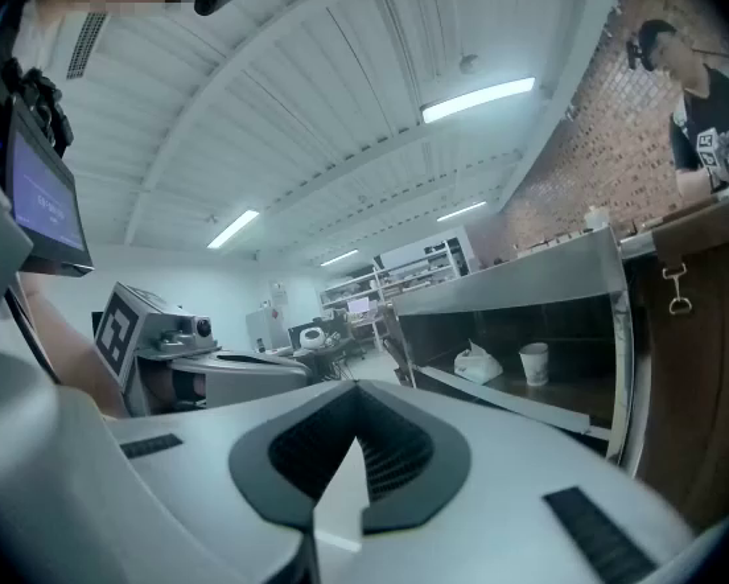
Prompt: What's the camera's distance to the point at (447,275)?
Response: Around 148.6 in.

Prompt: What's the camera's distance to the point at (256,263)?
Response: Around 159.0 in.

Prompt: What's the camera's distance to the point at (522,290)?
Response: Around 10.8 in.

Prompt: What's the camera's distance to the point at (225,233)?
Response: Around 90.2 in.

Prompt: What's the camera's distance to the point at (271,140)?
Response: Around 61.6 in.

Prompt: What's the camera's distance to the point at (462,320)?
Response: Around 34.5 in.

